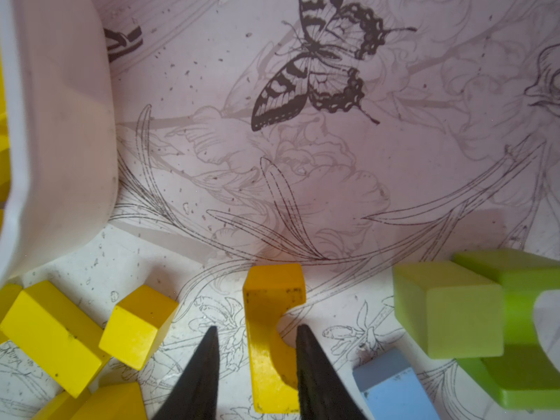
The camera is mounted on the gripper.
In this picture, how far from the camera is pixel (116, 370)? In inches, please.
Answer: approx. 5.5 in
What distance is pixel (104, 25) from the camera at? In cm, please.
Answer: approx. 12.2 cm
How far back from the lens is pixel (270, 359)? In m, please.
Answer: approx. 0.109 m
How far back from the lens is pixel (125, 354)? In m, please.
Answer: approx. 0.113 m
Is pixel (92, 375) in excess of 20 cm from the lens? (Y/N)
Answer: N
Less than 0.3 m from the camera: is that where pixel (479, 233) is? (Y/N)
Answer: Y
